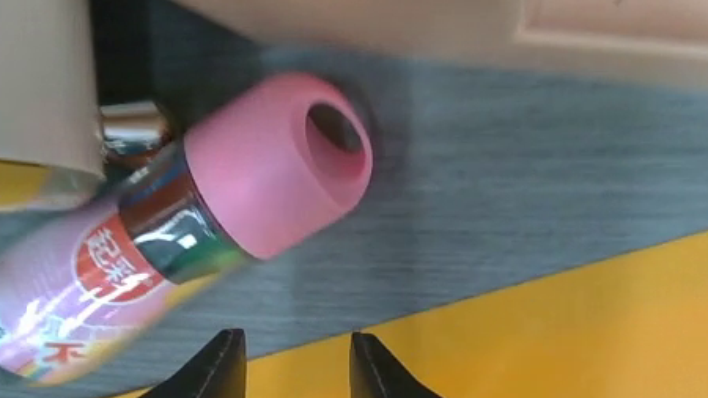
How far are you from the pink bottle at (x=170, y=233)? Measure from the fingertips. Around 4.7 cm
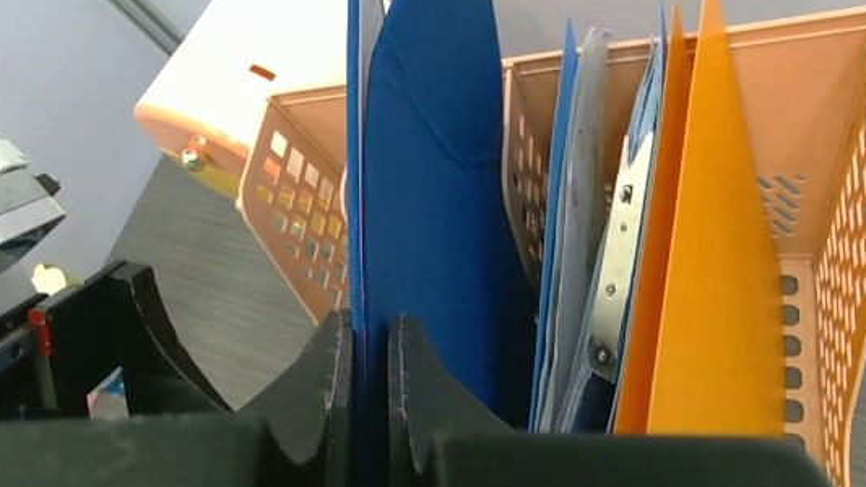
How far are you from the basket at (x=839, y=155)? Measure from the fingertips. Around 35.1 cm
